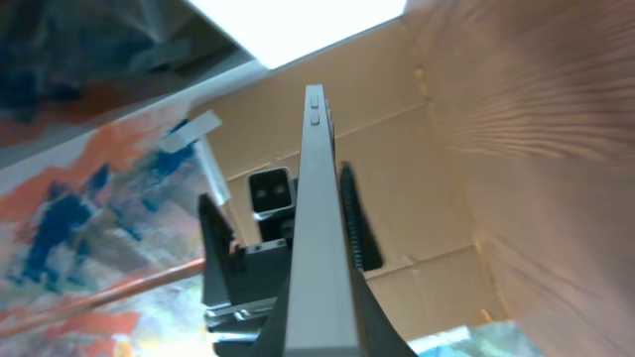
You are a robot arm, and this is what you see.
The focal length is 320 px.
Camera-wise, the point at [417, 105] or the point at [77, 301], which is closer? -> the point at [417, 105]
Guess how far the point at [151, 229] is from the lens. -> 90.5cm
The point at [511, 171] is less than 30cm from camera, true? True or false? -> false
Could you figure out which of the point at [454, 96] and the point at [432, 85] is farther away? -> the point at [432, 85]
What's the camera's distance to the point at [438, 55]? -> 62.1cm
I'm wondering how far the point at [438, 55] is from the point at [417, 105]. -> 17.9cm
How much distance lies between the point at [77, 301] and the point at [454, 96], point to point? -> 116.5cm
